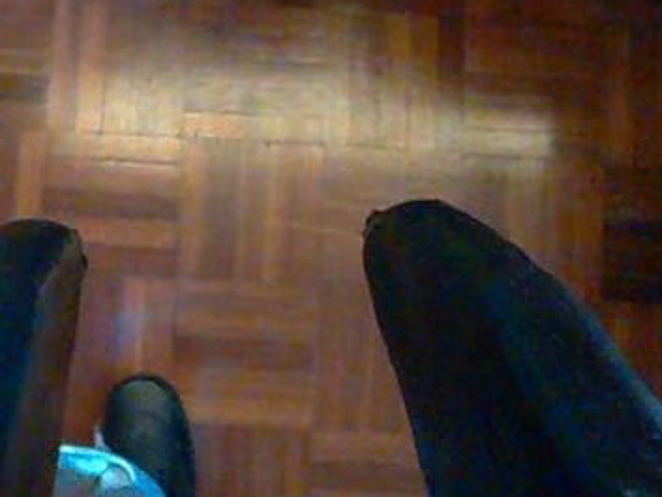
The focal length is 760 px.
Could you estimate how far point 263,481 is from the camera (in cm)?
67.5

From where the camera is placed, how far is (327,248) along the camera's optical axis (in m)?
0.692

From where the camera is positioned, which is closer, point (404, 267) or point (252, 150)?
point (404, 267)

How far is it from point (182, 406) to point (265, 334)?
9.6 centimetres

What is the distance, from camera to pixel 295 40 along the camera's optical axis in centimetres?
69.2

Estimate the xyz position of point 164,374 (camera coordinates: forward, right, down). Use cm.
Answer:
(66.6, -14.9, 11.2)

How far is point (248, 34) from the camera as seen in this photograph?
0.687 m

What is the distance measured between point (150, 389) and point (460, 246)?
0.581 meters

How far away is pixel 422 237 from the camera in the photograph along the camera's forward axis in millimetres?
91

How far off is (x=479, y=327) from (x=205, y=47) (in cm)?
64.8

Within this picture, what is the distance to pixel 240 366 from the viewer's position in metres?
0.677

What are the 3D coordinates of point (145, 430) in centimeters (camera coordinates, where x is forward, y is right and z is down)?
(59.0, -14.6, 14.3)

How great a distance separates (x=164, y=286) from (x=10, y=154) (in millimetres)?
187

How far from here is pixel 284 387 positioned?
680 mm

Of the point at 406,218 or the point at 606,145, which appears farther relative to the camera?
the point at 606,145

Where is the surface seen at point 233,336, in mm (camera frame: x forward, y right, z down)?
(677, -88, 79)

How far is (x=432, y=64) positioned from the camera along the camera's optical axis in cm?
70.1

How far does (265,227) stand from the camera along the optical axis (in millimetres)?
683

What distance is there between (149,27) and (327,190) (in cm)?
22.3

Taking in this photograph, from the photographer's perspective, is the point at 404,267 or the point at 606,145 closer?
the point at 404,267
